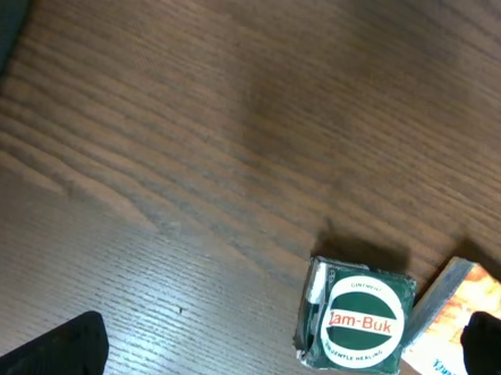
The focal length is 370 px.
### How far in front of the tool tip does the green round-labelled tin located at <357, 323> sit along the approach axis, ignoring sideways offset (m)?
~0.091 m

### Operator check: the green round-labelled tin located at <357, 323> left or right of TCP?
right

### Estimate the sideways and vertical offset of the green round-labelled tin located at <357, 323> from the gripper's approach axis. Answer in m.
right 0.045 m; down 0.084 m

